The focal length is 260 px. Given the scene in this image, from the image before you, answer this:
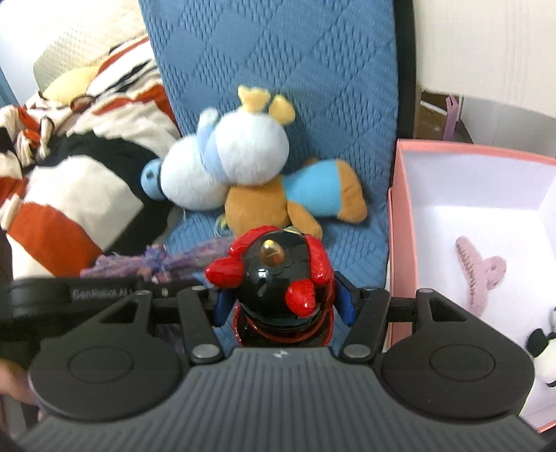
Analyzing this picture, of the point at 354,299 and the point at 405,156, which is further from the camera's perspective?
the point at 405,156

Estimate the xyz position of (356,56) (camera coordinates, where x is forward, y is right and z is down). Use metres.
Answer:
(0.237, 0.080, -0.186)

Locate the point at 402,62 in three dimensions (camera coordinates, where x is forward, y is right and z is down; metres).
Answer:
(0.218, 0.126, -0.174)

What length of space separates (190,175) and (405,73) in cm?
29.8

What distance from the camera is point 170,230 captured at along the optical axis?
0.421m

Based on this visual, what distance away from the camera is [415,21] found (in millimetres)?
183

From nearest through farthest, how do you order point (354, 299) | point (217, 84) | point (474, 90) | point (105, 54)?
1. point (354, 299)
2. point (474, 90)
3. point (217, 84)
4. point (105, 54)

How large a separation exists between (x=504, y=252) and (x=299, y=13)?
1.317ft

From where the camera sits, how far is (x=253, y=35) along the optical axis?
10.38 inches

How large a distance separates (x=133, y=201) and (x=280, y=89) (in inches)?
10.70

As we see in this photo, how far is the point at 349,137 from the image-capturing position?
0.316 metres

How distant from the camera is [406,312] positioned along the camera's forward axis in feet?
0.280

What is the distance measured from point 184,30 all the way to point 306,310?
38.2 centimetres

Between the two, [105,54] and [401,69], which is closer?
[401,69]

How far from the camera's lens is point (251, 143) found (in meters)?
0.282

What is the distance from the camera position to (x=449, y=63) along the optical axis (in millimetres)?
203

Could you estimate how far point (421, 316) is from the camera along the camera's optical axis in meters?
0.071
